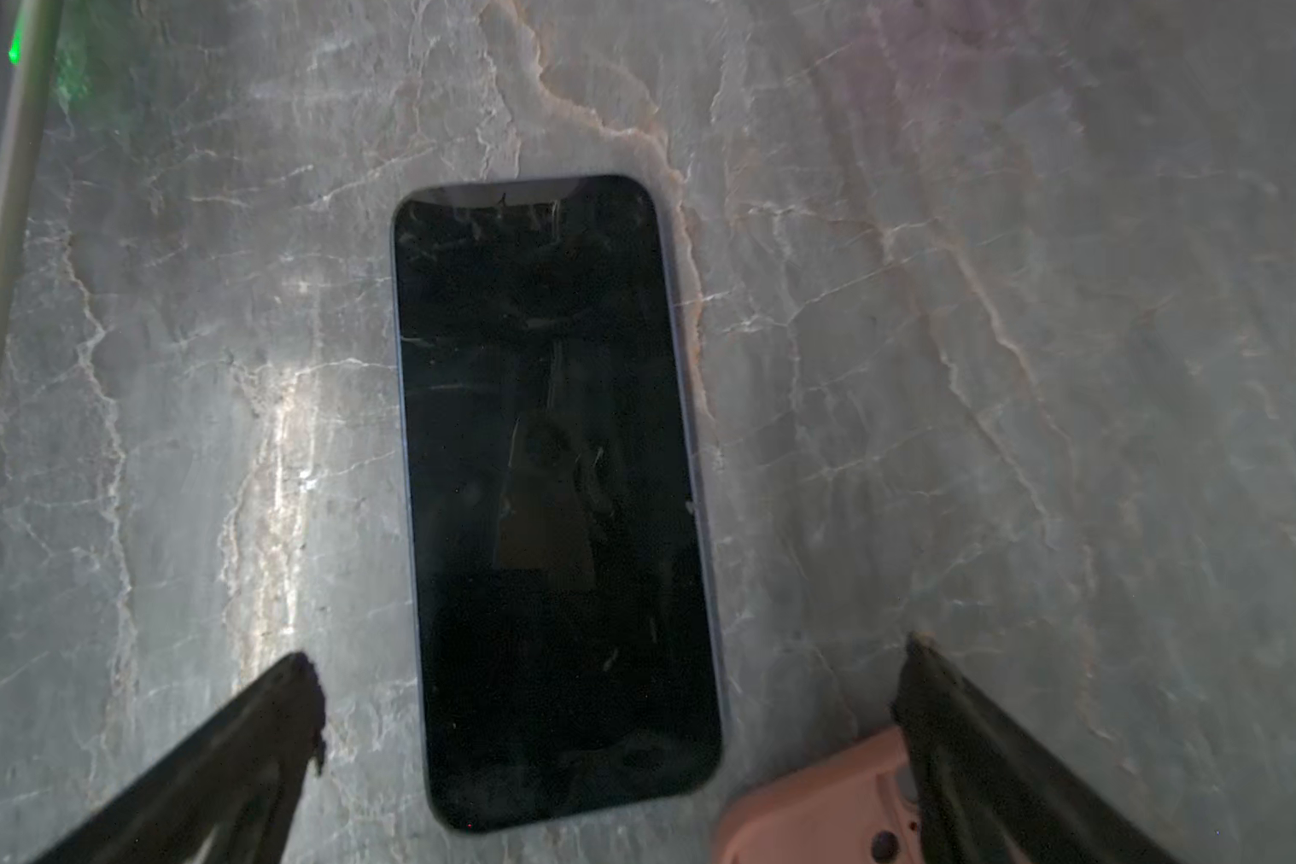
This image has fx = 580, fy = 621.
- Give me the width of the phone, please. Report lengths in inches.
- I'd put it at 2.9 inches.
- Guess how far the phone is from the lens. Report lengths in inches.
- That's 5.6 inches.
